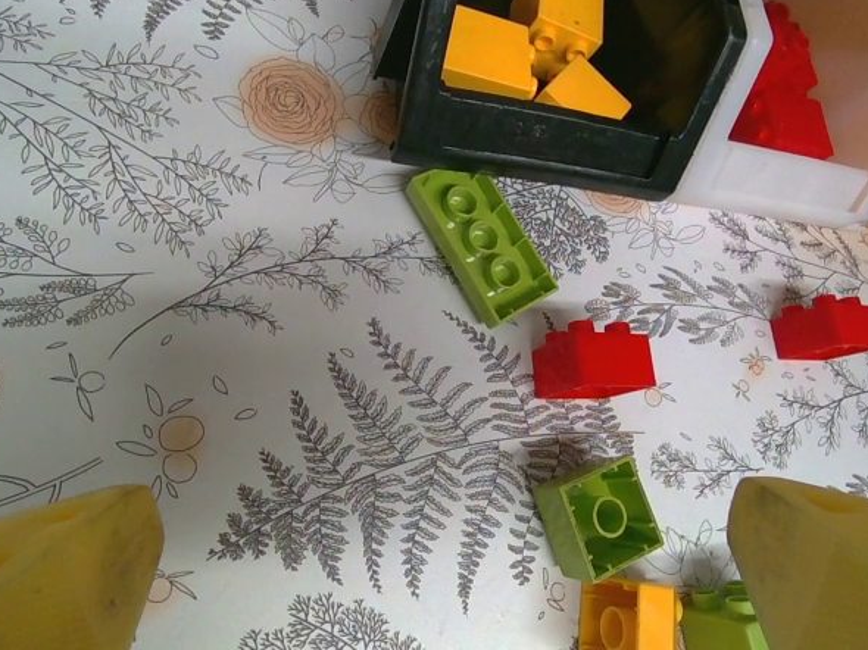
Should the gripper head right in the camera's view if it wants to get sideways closer to the red lego @ (583, 362)?
yes
To reach the red lego @ (583, 362) from the image centre, should the gripper move towards or away from the image's right edge?
towards
Which side should I shove the black bin @ (674, 25) from, right or left, so it slides out of the frame across the closer side edge?
left
